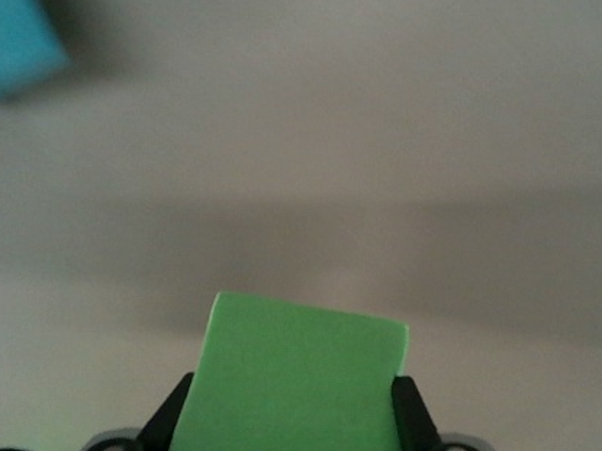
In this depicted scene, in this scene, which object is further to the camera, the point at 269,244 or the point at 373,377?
the point at 269,244

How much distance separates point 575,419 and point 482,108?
0.607 feet

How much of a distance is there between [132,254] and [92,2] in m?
0.115

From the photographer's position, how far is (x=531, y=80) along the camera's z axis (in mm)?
204

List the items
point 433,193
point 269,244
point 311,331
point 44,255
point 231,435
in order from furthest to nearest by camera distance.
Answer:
point 44,255, point 269,244, point 433,193, point 311,331, point 231,435

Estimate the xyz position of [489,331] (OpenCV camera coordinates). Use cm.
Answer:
(9.1, 5.1, 26.8)

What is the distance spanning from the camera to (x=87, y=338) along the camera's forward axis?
1.007 ft

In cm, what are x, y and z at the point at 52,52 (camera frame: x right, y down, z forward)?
(-9.5, -6.6, 21.9)

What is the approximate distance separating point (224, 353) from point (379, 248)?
0.396 feet

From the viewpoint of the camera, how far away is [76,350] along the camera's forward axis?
31.3cm

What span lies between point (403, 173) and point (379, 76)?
0.042 metres

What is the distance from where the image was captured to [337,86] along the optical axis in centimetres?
21.6

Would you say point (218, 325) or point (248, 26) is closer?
point (218, 325)

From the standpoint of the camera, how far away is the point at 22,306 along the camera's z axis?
0.301 metres

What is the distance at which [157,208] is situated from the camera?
0.257 metres

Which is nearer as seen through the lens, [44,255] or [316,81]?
[316,81]

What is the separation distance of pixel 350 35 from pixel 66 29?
110mm

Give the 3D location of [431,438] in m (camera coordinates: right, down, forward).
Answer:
(0.029, 0.047, 0.124)

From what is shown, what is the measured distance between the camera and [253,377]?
142 millimetres

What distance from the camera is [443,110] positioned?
0.705 feet

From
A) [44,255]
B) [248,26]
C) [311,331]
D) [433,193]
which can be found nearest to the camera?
[311,331]

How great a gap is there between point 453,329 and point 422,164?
0.090 meters

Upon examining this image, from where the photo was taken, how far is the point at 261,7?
0.204 meters
